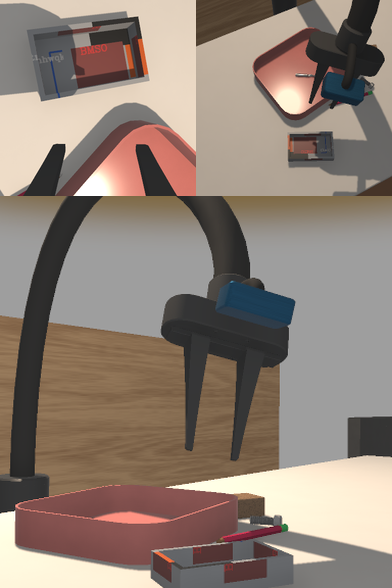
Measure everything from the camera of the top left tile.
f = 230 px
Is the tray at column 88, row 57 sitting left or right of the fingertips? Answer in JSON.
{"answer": "left"}
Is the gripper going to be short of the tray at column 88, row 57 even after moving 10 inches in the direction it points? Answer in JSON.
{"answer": false}
